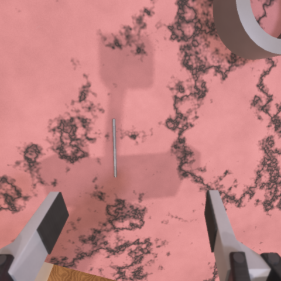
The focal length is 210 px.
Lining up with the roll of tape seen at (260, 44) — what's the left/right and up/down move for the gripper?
Jog 10.2 cm to the right and 8.1 cm up.

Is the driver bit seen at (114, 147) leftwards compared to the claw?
yes

